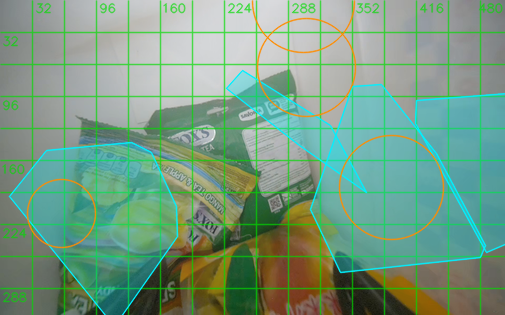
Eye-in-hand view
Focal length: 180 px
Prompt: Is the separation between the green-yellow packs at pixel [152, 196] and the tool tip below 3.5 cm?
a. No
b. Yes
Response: a. No

